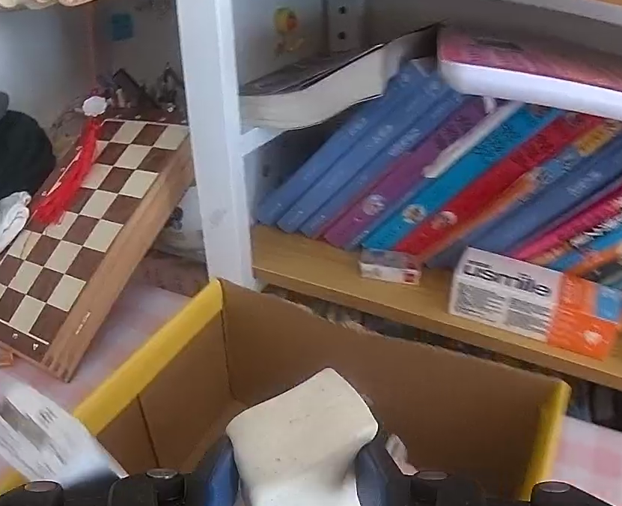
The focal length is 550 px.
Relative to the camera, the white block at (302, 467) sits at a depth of 12.7cm.
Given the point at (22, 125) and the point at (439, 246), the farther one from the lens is the point at (22, 125).
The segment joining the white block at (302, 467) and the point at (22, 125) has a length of 63.5cm.
